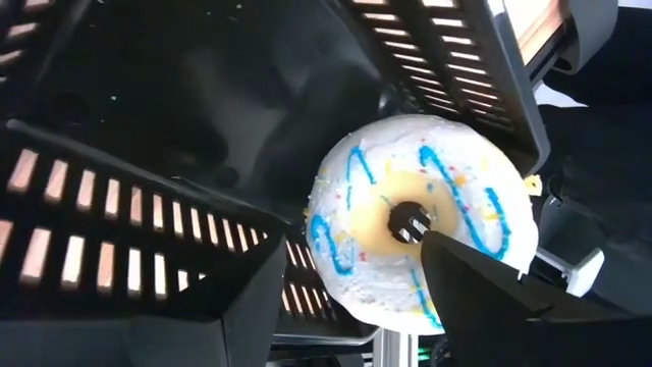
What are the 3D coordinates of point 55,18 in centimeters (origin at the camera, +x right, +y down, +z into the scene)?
(-6.7, -4.2, 8.1)

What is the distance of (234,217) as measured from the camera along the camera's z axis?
5.47 inches

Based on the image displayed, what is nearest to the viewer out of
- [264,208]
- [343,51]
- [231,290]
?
[231,290]

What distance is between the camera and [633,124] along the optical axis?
58.2 centimetres

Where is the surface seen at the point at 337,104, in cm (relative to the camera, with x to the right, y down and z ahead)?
(0.4, -3.4, 13.8)

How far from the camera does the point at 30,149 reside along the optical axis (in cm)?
8.9

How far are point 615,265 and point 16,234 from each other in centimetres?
132.7

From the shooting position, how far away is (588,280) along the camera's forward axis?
3.308 feet

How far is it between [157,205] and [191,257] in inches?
0.85

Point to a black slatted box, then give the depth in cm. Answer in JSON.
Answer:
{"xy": [121, 213], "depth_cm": 9.9}

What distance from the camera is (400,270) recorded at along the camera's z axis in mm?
115

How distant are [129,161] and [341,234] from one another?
0.077 meters

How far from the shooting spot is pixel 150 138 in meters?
0.110

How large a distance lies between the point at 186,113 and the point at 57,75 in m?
0.034

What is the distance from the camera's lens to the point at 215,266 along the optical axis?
11.5 centimetres

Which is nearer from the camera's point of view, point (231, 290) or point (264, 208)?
point (231, 290)

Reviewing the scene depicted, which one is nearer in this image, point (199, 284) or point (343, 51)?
point (199, 284)

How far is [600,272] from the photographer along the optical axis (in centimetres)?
102.4
